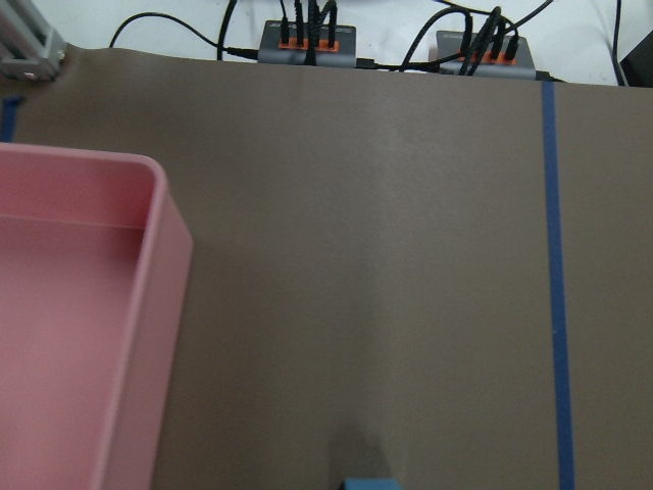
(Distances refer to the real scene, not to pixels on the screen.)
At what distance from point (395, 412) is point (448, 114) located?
0.722ft

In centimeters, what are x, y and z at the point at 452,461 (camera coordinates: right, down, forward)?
(7.9, 13.8, 29.7)

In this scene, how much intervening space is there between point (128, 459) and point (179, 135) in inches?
8.63

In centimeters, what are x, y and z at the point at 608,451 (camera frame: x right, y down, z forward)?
(18.1, 13.4, 30.2)

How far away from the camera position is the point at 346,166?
0.346m

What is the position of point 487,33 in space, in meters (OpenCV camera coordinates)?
(0.140, -0.185, 0.415)

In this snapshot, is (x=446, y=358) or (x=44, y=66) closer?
(x=446, y=358)

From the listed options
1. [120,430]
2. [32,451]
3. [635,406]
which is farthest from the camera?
[635,406]

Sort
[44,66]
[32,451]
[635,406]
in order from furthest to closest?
[44,66] → [635,406] → [32,451]

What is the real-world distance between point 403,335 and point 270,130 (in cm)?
17.7

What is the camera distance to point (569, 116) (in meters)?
0.364

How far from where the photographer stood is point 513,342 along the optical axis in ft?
1.043

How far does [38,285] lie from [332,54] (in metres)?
0.319

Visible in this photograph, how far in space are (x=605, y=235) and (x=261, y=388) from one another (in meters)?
0.265

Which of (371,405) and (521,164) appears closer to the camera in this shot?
(371,405)

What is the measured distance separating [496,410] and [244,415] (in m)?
0.162

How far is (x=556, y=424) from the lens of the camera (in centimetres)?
30.5

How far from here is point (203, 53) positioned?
48.2 centimetres

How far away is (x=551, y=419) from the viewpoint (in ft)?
1.004

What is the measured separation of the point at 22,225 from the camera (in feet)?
1.061

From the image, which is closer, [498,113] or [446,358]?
[446,358]

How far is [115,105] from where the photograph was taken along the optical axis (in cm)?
35.1

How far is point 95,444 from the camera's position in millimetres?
289
